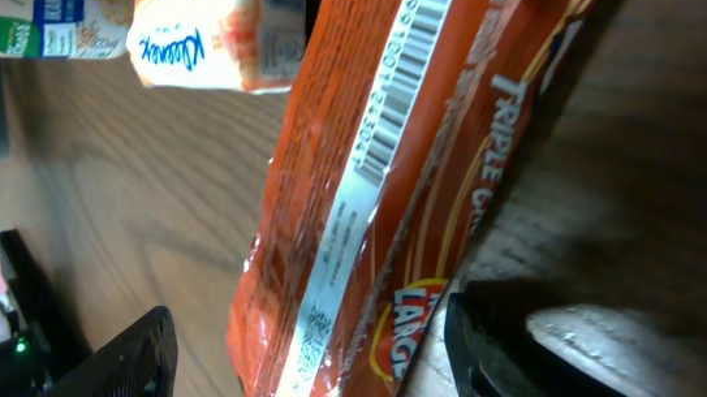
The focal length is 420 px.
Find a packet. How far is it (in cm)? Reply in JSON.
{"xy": [448, 26], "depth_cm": 6.2}
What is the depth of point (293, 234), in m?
0.09
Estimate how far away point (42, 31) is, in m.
0.15
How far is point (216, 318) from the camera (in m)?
0.17
